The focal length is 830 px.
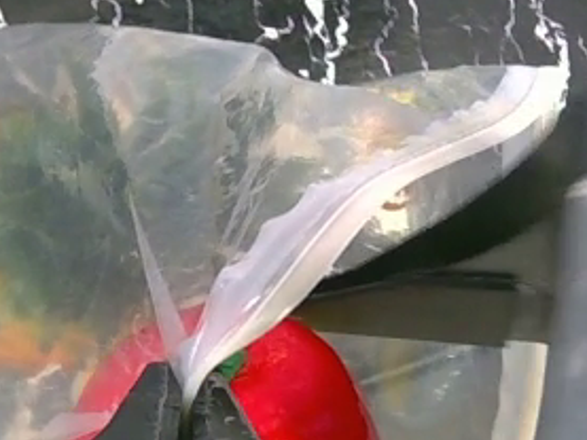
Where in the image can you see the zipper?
(367, 189)

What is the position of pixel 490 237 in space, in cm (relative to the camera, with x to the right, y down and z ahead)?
(3.9, 0.4, 17.1)

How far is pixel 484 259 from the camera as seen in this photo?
17.6 centimetres

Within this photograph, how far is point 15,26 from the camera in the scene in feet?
1.187

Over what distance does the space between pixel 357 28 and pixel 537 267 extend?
0.278m

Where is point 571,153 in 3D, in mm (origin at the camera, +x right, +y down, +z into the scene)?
(49, -11, 153)

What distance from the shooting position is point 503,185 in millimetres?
170

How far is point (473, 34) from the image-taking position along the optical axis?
0.457 metres

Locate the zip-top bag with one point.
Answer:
[134, 168]

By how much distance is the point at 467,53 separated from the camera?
0.456 metres

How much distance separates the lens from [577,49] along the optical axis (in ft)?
1.588

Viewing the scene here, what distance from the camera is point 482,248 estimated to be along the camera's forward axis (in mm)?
174

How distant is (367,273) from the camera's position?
195 mm
